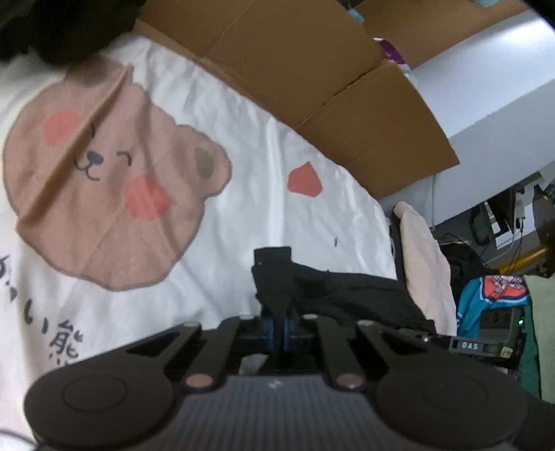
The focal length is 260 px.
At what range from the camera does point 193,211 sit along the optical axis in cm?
19.5

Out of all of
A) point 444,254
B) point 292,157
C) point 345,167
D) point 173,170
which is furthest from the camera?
point 444,254

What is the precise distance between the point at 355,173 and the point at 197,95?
32.6 centimetres

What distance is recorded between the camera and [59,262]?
0.357ft

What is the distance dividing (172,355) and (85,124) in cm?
18.7

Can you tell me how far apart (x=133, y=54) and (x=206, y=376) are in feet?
1.035

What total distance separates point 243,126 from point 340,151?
0.693ft

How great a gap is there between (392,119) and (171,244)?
0.391m

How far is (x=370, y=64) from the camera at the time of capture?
0.303m

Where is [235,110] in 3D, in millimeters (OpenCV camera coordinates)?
(-51, -168, 290)

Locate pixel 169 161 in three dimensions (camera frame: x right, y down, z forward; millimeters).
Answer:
(-89, -68, 193)

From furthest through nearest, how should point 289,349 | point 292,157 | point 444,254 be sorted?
point 444,254, point 292,157, point 289,349

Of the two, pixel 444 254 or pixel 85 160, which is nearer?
pixel 85 160

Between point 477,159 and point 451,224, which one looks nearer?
point 477,159

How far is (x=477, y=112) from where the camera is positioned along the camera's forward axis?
33.2cm

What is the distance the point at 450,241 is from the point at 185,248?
2.644ft

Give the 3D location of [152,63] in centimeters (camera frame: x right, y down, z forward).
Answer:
(-14.0, -20.5, 21.3)

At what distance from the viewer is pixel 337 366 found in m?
0.064

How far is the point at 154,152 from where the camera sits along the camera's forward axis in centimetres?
18.5

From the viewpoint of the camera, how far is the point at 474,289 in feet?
1.661

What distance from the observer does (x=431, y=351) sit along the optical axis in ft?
0.216

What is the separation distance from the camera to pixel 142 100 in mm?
191

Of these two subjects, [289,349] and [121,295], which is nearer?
[289,349]
